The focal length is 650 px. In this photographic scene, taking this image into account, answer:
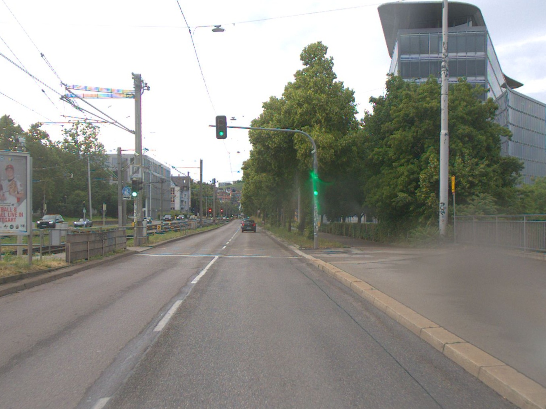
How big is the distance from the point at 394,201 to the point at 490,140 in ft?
18.2

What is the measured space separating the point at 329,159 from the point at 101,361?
28.0 meters

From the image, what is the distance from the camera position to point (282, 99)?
47.6 metres

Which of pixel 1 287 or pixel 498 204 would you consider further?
pixel 498 204

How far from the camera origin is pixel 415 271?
54.5 ft

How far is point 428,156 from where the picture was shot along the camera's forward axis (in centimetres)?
3110

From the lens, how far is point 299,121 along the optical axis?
37308mm

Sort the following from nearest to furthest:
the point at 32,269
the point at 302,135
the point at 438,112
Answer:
the point at 32,269 → the point at 438,112 → the point at 302,135

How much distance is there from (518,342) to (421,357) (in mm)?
1103

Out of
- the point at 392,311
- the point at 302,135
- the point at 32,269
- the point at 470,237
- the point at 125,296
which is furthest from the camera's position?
the point at 302,135

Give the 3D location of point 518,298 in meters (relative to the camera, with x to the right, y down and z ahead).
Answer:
(4.22, 1.54, 11.18)

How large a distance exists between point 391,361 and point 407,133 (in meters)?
27.6

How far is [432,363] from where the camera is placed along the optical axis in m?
6.74

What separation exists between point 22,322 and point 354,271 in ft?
29.6

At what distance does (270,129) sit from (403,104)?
770 cm

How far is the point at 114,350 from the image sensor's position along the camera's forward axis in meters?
7.13

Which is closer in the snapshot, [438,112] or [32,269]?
[32,269]

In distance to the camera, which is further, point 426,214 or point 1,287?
point 426,214

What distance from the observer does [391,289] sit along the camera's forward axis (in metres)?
12.1

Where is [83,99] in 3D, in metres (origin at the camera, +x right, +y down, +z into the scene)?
(-9.13, -4.81, 30.99)

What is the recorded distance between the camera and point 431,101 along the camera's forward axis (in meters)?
32.2

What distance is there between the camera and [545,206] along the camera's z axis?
179 feet

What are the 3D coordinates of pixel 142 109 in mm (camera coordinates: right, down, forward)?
(-6464, -4485, 32031)
